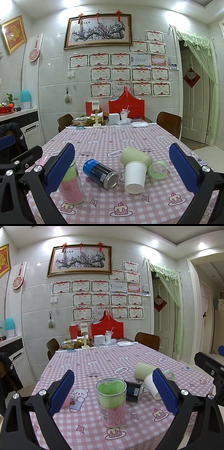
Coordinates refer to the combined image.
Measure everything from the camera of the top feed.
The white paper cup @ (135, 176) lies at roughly 11.7 inches from the camera.
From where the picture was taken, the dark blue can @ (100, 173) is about 12.5 inches away.
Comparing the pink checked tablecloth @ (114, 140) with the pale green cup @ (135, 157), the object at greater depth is the pink checked tablecloth.
